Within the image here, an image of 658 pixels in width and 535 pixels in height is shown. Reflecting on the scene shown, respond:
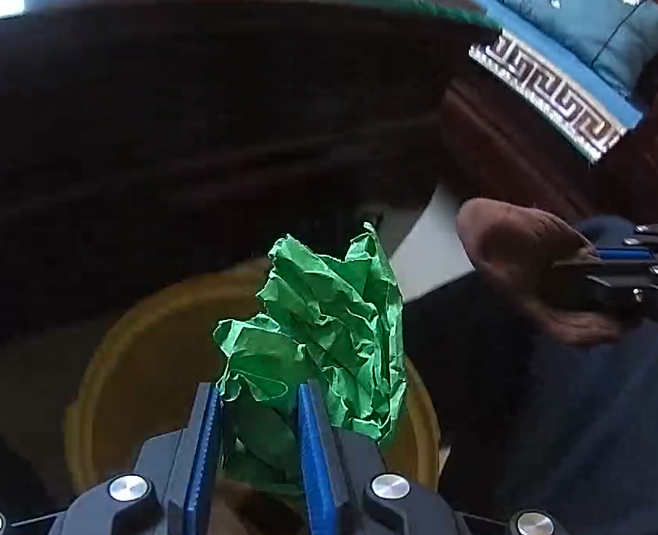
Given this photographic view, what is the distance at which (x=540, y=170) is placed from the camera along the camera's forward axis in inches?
32.83

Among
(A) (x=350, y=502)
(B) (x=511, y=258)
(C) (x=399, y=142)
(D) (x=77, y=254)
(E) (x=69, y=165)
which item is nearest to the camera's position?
(A) (x=350, y=502)

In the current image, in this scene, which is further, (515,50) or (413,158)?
(515,50)

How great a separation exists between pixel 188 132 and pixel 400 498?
0.286 meters

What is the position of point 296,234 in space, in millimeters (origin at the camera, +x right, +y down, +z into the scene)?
(-32, -32, 466)

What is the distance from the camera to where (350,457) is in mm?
92

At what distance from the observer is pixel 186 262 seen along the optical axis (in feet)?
1.261

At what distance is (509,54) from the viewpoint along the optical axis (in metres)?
0.793

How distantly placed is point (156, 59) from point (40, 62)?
0.069 m

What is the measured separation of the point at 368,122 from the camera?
0.439m

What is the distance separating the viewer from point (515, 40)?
0.781 metres

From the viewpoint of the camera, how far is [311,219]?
0.469 m

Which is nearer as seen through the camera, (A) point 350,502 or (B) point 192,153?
(A) point 350,502

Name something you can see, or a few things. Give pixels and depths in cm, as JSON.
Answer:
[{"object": "brown cloth wad", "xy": [522, 249], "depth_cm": 17.3}, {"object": "crumpled green paper ball", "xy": [319, 327], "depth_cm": 13.8}, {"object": "yellow bin", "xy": [131, 359], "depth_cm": 35.4}]

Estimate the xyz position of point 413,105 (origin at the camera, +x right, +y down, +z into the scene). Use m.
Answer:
(0.091, -0.167, 0.474)

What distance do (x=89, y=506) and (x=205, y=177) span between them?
30.4cm

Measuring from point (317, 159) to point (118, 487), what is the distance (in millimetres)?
377

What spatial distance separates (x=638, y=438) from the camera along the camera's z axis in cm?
25.4
